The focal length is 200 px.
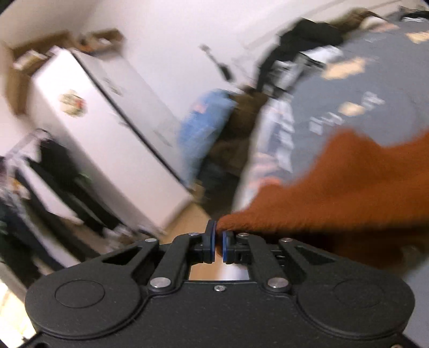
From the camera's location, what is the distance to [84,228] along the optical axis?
4.170 feet

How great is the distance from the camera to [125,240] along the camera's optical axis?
1.478 metres

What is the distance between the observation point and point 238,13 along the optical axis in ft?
4.389

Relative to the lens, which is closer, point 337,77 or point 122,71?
point 337,77

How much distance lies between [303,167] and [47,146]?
5.172ft

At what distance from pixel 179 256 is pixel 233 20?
1.952 meters

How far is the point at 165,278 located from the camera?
0.062 metres

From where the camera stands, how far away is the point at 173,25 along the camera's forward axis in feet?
5.043

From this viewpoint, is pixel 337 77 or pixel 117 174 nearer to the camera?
pixel 337 77

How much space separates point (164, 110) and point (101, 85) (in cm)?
85.0

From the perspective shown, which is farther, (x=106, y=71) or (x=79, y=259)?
(x=106, y=71)

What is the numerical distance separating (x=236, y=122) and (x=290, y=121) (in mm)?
339

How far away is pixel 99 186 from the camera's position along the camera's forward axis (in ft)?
4.660

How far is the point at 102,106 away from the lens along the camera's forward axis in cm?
128.0

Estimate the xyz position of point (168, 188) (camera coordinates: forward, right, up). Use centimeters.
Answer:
(158.7, -41.6, -9.1)

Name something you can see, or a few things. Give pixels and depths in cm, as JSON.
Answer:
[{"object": "white wardrobe", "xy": [107, 133], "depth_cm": 132.0}]

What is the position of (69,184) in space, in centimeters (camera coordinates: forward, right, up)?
(111.6, -104.7, -5.4)

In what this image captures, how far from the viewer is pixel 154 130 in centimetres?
187.8
